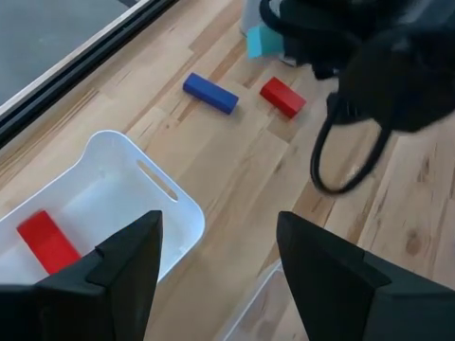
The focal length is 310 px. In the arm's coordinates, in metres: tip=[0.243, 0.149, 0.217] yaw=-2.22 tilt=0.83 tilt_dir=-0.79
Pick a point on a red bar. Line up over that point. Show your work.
Red bar: at (47, 242)
Where the gripper would land: (173, 293)
Offset right in the image ≈ -0.124 m
Offset up in the image ≈ 0.040 m
Image right, in the arm's axes = (cos(yaw), sin(yaw)) = (cos(-2.22), sin(-2.22)) = (-0.605, -0.797)
Image up, in the arm's axes = (-sin(yaw), cos(yaw)) = (0.797, -0.605)
Move = offset right × image right + offset up × image up = -0.124 × (-0.605, -0.797) + 0.040 × (0.797, -0.605) = (0.107, 0.075) m
Target = tip + move = (0.243, 0.149) + (0.107, 0.075) = (0.350, 0.224) m
Distance to move = √(0.107² + 0.075²) = 0.131 m
Already lined up (within 0.02 m)? 0.131 ≥ 0.02, so no
